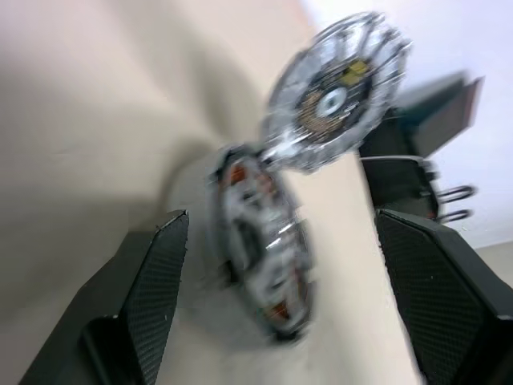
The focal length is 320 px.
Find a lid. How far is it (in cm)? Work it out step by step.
Location: (333, 94)
Edge pixels: (269, 163), (394, 28)
Apparent size = sqrt((394 - 269)**2 + (163 - 28)**2) = 184 px
Actual size ~ 9.0 cm
Depth = focal length * actual size / apparent size = 320 * 9.0 / 184 = 15.7 cm
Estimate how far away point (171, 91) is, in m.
0.16
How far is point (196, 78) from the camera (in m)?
0.18
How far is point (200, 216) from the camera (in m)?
0.12
